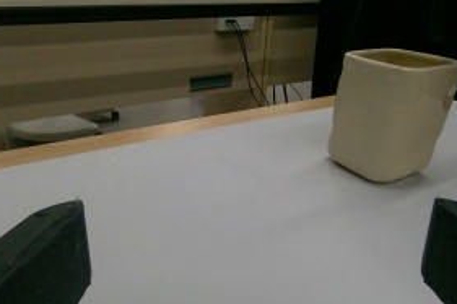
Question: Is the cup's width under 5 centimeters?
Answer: no

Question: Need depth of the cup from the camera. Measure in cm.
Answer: 28.2 centimeters

